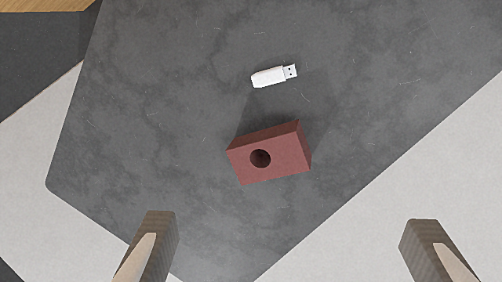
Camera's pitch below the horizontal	62°
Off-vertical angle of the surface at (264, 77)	88°
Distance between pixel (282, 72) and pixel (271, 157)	8.6 centimeters
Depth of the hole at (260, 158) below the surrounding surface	3.0 centimeters
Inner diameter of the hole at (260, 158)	2.3 centimeters
